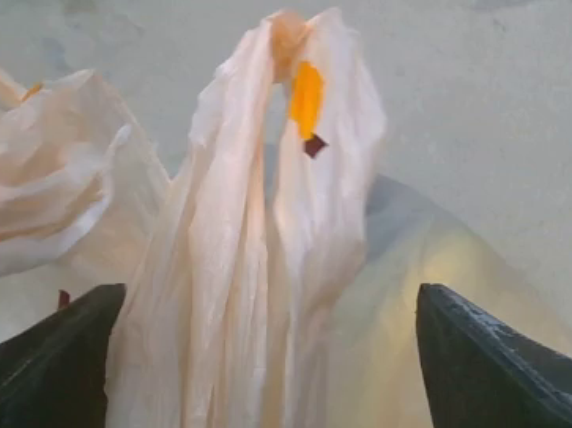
Prompt: Can you estimate how far the spot at (174, 110) is from the spot at (320, 33) in cm? Roughly is fine.
Response: 25

Prompt: Could you figure out which of the spot at (174, 110) and the spot at (262, 290) is farther away?
Response: spot at (174, 110)

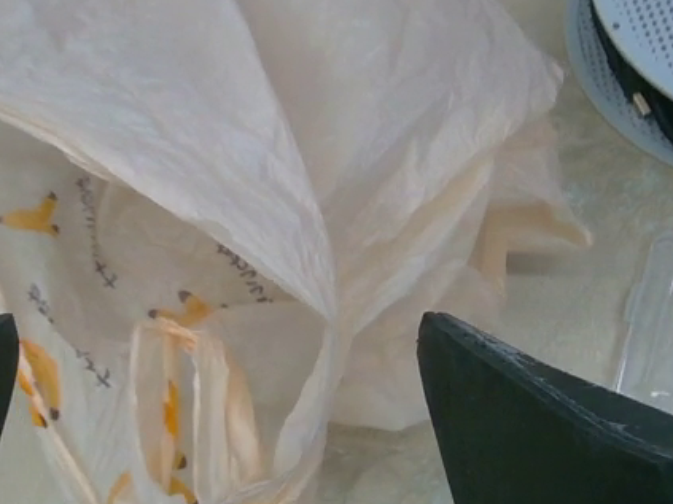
Prompt: Can you estimate how far the spot at (299, 5) is from the spot at (147, 10) in cm? Roughly is fine.
Response: 7

Prompt: Could you figure out which of the spot at (199, 183) and the spot at (299, 5) is farther away?
Response: spot at (299, 5)

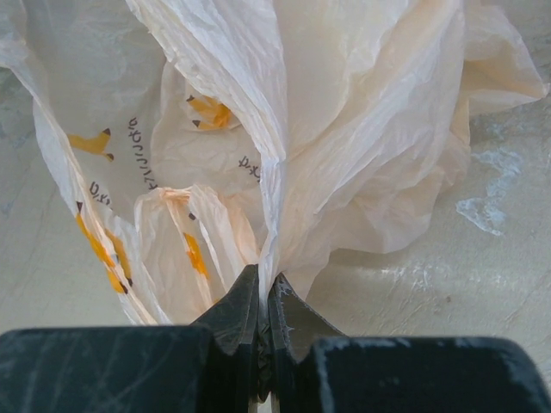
Prompt: Can you estimate how far the spot at (238, 72) is from the spot at (186, 305) in cm? Roughly is fine.
Response: 12

Prompt: Could you figure out which of the spot at (238, 72) and the spot at (37, 370) is farther away?
Response: spot at (238, 72)

